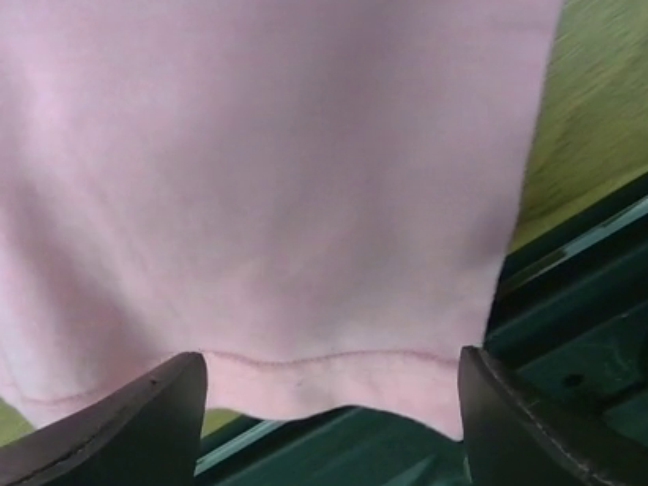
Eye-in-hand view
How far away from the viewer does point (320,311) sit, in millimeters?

179 millimetres.

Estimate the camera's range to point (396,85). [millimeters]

143 millimetres.

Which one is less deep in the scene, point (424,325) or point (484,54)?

Point (484,54).

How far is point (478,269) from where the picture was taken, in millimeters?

169 millimetres.

